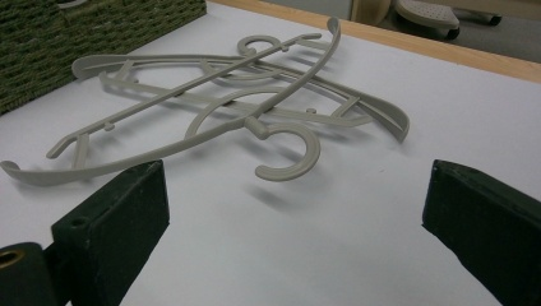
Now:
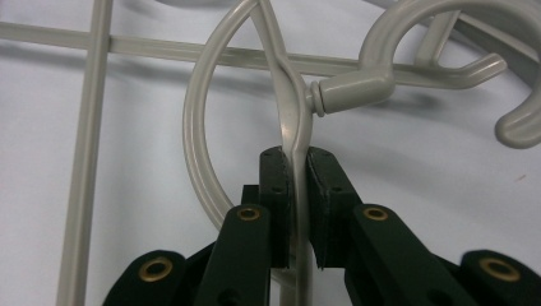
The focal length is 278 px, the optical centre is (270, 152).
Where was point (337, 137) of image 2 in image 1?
[291, 145]
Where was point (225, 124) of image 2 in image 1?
[236, 135]
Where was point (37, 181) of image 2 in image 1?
[135, 149]
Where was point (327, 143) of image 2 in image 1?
[286, 147]
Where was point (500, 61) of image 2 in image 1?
[368, 116]
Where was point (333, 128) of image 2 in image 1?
[290, 142]
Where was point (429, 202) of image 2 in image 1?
[332, 175]
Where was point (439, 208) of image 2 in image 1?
[336, 178]
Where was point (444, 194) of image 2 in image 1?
[340, 173]
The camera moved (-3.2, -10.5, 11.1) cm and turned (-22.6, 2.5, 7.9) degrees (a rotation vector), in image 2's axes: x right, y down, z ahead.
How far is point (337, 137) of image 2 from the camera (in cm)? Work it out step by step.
Match in image 1: (291, 145)
Lens distortion: small
Corrected for the turn = (291, 145) rotated by (22.6, -2.5, -7.9) degrees = (271, 26)
Disparity in y = 26 − 137 = -111 px
Pixels from centre = 26 − 152 = -126 px
Depth = (focal length × move down − pixels from centre × move ahead) ÷ disparity = (278 × (-10.5) − (-126) × 11.1) ÷ (-111) = (-2919 − (-1398.6)) ÷ (-111) = -1520.4 ÷ (-111) = 13.7 cm
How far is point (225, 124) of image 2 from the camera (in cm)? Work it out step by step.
Match in image 1: (236, 135)
Lens distortion: small
Corrected for the turn = (236, 135) rotated by (22.6, -2.5, -7.9) degrees = (209, 22)
Disparity in y = 22 − 124 = -102 px
Pixels from centre = 22 − 152 = -130 px
Depth = (focal length × move down − pixels from centre × move ahead) ÷ disparity = (278 × (-10.5) − (-130) × 11.1) ÷ (-102) = (-2919 − (-1443)) ÷ (-102) = -1476 ÷ (-102) = 14.5 cm
